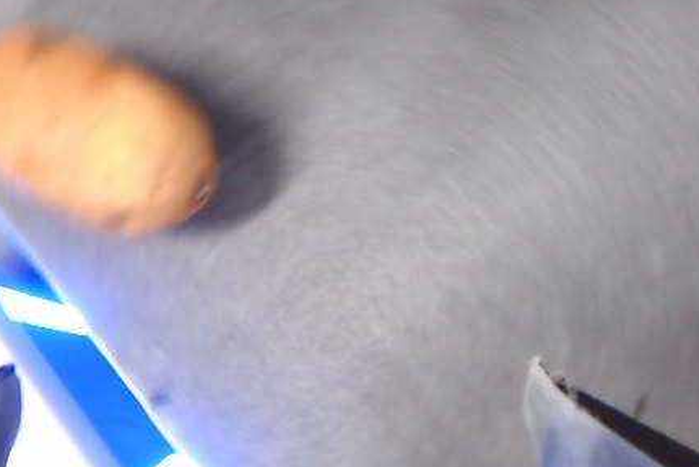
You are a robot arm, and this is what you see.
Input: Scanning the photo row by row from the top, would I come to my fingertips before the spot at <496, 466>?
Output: yes
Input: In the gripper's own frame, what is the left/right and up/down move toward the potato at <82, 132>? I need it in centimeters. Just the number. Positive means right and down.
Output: -6.4, -2.2
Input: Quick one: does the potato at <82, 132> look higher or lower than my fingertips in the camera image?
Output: higher
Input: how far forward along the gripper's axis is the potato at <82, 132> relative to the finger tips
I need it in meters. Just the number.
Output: 0.109
